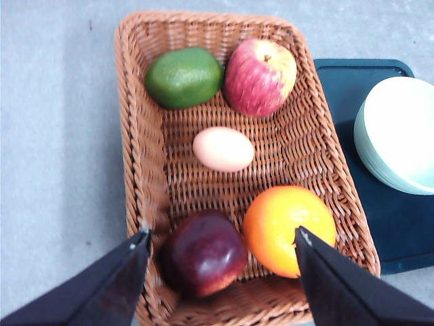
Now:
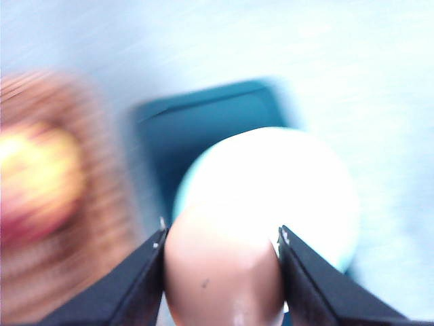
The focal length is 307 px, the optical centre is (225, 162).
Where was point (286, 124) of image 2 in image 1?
hidden
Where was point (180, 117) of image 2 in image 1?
[344, 73]
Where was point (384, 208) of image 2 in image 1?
out of view
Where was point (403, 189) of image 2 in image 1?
out of view
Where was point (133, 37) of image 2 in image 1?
[314, 17]
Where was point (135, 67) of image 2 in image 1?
[314, 36]
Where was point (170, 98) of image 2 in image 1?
[338, 59]
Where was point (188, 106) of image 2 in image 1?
[350, 67]
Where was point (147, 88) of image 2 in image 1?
[322, 51]
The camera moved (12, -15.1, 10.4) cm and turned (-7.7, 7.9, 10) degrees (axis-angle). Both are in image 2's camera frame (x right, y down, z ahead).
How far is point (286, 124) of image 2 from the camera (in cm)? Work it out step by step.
Match in image 1: hidden, so can't triangulate
Depth by eye ≈ 34.2 cm
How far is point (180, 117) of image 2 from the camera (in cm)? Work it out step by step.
Match in image 1: (344, 73)
Lens distortion: small
With the camera's turn undone = (344, 73) rotated by (7.7, -7.9, -10) degrees = (282, 15)
Disparity in x = 282 - 180 = 102 px
Pixels from centre = 282 - 225 = 57 px
Depth = (focal length · move right - pixels from centre · move ahead) / disparity = (307 · 12 - 57 · 10.4) / 102 = (3684 - 592.8) / 102 = 3091.2 / 102 = 30.3 cm
